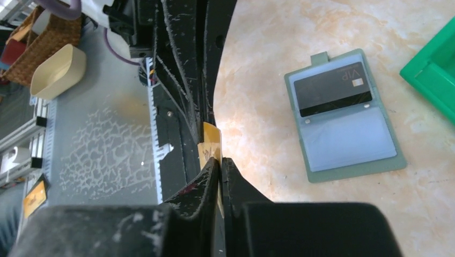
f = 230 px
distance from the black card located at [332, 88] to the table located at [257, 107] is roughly 10.8 cm
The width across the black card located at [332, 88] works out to 5.3 cm.
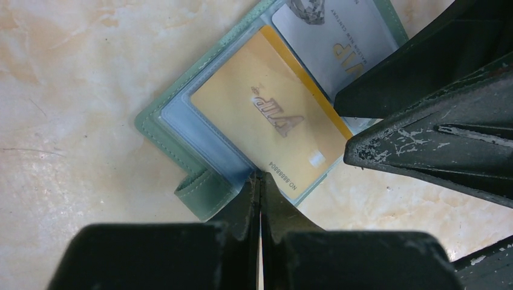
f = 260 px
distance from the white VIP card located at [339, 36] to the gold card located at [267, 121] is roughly 6.6 cm
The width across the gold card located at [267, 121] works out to 5.5 cm.
